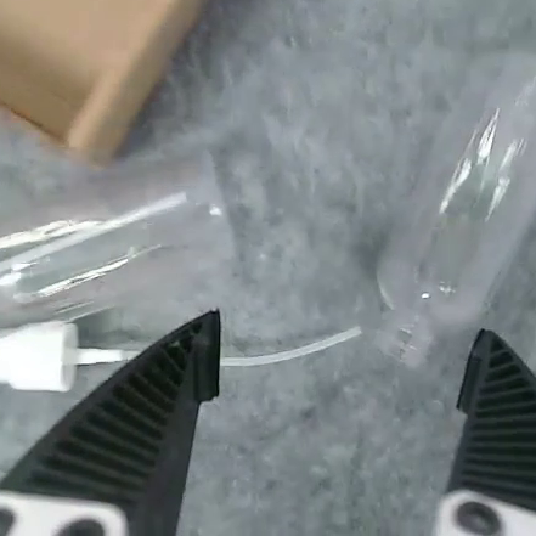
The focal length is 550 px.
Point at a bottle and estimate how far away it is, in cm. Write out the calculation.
Location: (140, 231)
Edges: (32, 208), (60, 320)
Size in the image = √((60 − 32)² + (320 − 208)²) = 115 px
Physical size ≈ 4.2 cm
Distance from the camera = focal length × physical size / size in the image = 550 × 4.2 / 115 = 20.1 cm
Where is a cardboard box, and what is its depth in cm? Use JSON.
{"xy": [65, 38], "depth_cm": 19.4}
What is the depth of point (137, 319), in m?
0.206
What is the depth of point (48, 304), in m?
0.200
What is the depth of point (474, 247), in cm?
22.4
